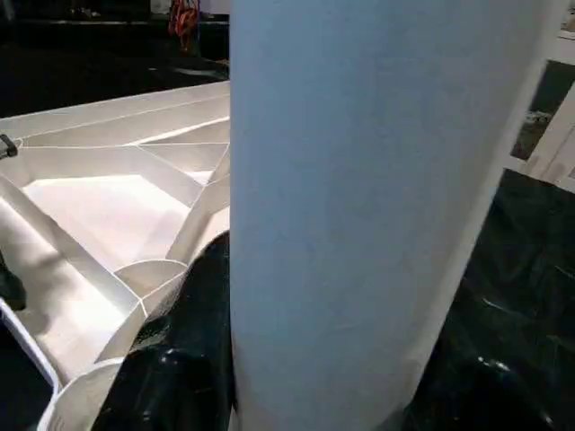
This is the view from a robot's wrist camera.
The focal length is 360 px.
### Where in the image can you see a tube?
<377, 206>

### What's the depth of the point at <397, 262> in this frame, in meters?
0.059 m

